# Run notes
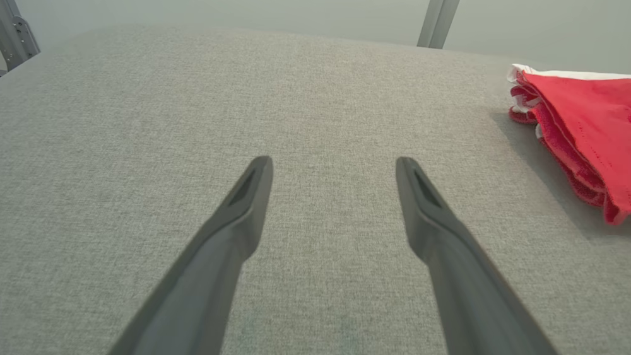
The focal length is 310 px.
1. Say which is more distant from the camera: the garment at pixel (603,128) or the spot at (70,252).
the garment at pixel (603,128)
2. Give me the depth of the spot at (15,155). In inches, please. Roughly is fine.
8 inches
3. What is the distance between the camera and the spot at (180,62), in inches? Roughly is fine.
12 inches
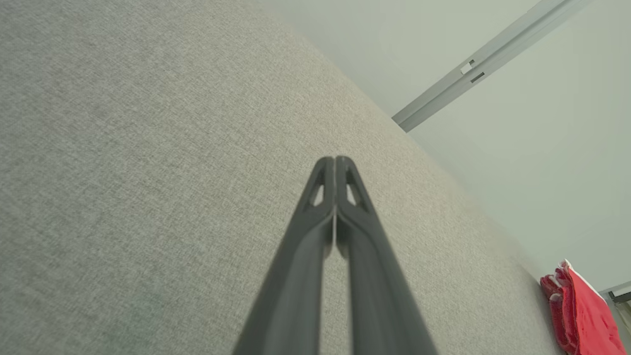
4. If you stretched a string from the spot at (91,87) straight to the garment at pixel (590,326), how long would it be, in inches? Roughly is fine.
24 inches
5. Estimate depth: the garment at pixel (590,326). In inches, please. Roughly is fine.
16 inches
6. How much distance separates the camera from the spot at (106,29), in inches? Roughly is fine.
7 inches
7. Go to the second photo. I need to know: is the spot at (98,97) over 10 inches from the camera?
nope
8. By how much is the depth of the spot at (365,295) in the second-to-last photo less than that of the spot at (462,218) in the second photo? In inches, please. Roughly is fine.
10 inches
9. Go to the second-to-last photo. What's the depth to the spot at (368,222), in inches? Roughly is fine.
8 inches
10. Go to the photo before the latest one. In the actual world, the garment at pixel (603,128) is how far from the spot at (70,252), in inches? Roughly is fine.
14 inches
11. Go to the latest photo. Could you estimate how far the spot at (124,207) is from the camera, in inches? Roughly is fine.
6 inches
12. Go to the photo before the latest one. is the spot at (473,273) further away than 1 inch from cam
yep
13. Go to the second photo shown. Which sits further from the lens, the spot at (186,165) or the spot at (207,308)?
the spot at (186,165)
